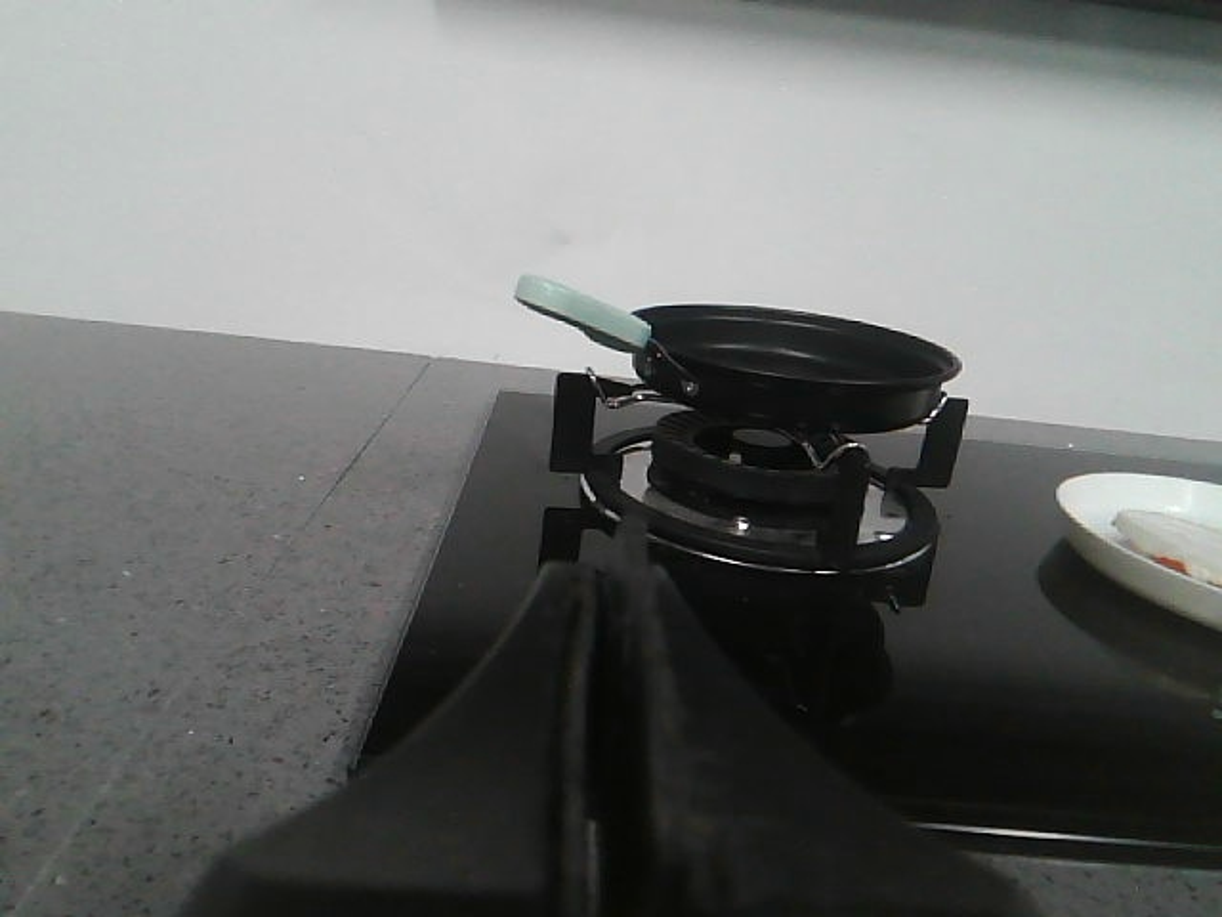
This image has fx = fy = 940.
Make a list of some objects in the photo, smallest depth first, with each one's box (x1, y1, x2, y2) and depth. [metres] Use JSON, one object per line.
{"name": "black gas stove", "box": [544, 374, 968, 590], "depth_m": 0.427}
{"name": "black frying pan", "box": [516, 277, 960, 434], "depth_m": 0.505}
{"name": "white plate", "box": [1056, 474, 1222, 630], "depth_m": 0.512}

